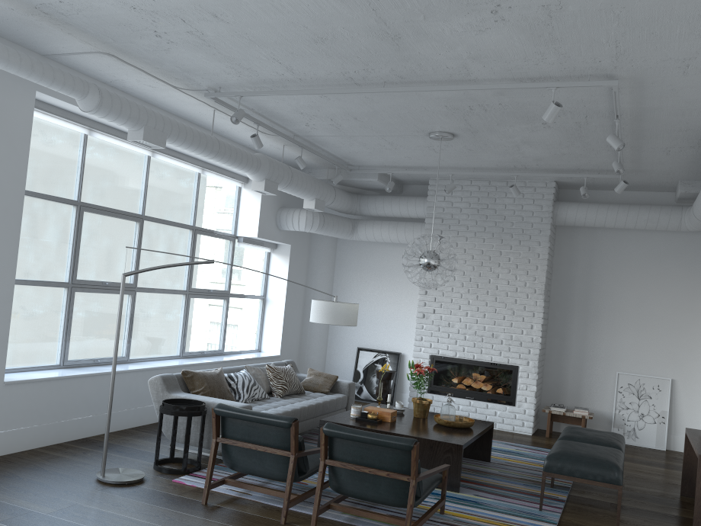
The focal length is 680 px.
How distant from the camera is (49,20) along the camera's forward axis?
4.68 meters

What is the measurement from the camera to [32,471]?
5.03 m

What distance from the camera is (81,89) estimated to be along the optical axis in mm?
5021

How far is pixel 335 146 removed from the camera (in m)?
7.84

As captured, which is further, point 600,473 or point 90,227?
point 90,227

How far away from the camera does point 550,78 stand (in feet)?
16.0

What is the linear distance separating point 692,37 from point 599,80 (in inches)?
34.9

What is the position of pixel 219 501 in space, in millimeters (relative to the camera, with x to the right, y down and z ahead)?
(-923, 1687, 4746)

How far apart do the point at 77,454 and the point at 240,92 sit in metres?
3.33

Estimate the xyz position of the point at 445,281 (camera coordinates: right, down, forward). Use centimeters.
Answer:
(93, 18, 662)

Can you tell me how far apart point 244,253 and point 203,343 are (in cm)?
609

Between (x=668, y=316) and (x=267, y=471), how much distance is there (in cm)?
602

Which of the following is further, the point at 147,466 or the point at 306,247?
the point at 306,247

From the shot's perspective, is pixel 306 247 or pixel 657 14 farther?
pixel 306 247

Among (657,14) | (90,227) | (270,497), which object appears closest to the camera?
(657,14)

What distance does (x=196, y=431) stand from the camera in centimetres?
570

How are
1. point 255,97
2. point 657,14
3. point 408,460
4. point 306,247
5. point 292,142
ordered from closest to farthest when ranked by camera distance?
point 657,14, point 408,460, point 255,97, point 292,142, point 306,247

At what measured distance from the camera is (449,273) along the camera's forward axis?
658 cm

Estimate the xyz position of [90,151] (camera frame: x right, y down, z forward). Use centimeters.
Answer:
(-845, -362, 2203)

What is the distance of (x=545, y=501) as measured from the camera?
5494 millimetres

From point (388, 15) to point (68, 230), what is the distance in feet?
62.6

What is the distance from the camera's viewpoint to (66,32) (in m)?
4.89

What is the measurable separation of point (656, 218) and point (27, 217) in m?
16.9
